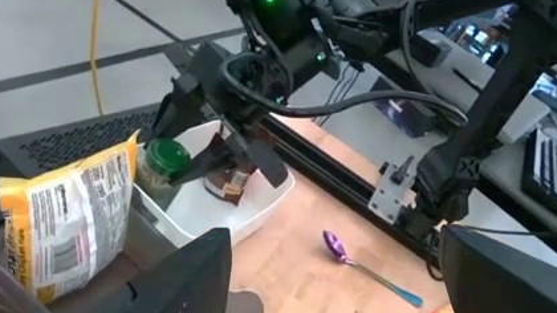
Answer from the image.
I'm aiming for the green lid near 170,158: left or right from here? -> Left
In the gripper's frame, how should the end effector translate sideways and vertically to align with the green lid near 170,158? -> Left 133 mm, then down 84 mm
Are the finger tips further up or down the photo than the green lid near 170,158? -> Down
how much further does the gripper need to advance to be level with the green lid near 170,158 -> About 306 mm
